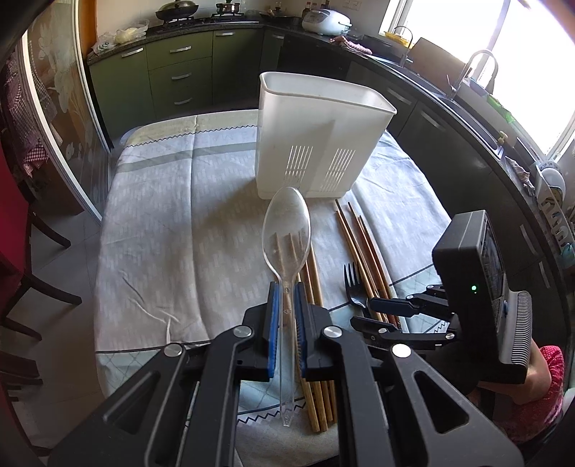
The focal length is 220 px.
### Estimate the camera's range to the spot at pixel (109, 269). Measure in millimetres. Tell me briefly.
Close to 211 millimetres.

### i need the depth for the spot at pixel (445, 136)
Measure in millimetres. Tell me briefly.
Looks like 633 millimetres.

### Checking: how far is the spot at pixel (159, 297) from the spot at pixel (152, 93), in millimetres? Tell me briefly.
Roughly 1639 millimetres in a straight line.

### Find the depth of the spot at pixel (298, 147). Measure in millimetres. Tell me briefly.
Estimated at 224 millimetres.

